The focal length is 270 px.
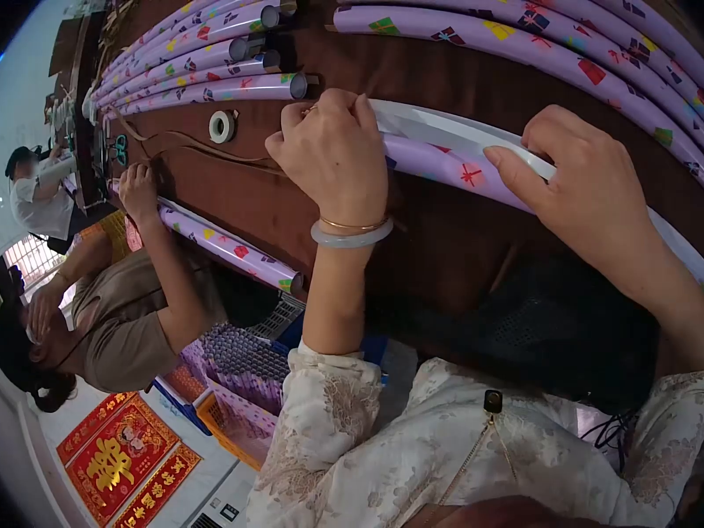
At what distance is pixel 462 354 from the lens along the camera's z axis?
11.79 inches

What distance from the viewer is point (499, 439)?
0.187m

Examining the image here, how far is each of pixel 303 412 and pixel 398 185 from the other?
242 millimetres

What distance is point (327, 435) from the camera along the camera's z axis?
0.715ft

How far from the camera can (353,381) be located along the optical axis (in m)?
0.274

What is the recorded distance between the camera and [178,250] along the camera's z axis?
0.484 metres

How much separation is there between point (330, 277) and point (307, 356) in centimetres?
11.2

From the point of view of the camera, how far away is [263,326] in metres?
1.341

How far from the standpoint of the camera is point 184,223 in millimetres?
407

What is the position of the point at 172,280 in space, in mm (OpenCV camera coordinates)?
(-373, 33, 469)

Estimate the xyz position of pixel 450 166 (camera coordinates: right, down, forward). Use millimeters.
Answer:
(77, -77, 195)

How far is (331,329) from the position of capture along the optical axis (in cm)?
27.1

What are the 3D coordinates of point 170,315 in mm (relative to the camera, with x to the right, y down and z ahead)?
(-375, 103, 456)

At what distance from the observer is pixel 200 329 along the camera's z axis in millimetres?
552
